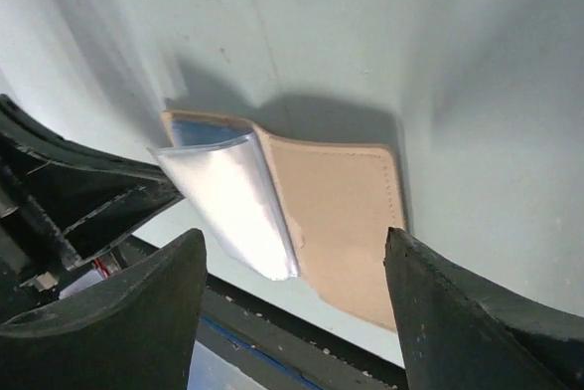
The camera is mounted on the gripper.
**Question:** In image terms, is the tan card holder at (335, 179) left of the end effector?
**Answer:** no

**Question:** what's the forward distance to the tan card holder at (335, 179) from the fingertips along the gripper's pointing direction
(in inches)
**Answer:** 1.6

